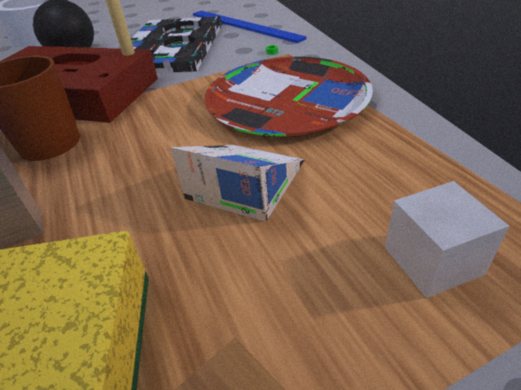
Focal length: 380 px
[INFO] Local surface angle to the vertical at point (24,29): 0 deg
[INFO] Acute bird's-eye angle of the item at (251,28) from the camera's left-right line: 46 deg
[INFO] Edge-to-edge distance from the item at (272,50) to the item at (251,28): 3.2 cm
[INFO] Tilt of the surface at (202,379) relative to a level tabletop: 0 deg
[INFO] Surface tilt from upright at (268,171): 1 deg
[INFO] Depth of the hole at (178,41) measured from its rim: 0.7 cm
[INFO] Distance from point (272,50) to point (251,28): 9.4 cm
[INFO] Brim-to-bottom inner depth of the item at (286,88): 0.8 cm
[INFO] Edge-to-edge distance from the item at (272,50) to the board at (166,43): 7.2 cm
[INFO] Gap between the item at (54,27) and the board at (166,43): 4.1 cm
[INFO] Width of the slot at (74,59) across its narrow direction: 2.8 cm
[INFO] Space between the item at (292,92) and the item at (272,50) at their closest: 3.6 cm
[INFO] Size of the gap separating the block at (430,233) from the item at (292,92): 11.3 cm
